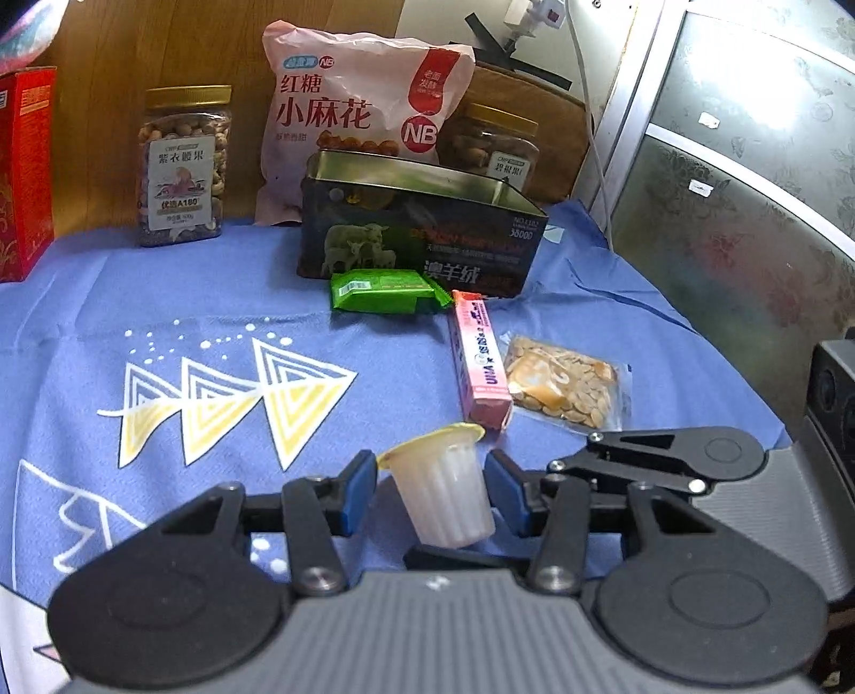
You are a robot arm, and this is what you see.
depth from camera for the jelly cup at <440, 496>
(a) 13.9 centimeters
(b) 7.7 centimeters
(a) 13.9 centimeters
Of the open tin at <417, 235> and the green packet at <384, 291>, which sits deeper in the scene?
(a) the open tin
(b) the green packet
(a) the open tin
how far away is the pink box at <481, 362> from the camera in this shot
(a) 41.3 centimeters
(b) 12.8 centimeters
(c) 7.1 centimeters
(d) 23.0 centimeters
(d) 23.0 centimeters
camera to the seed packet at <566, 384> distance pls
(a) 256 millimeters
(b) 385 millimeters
(a) 256 millimeters
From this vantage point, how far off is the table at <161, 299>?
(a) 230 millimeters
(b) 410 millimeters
(a) 230 millimeters
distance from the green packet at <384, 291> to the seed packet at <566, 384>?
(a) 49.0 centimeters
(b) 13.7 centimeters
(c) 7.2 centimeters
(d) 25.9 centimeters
(b) 13.7 centimeters
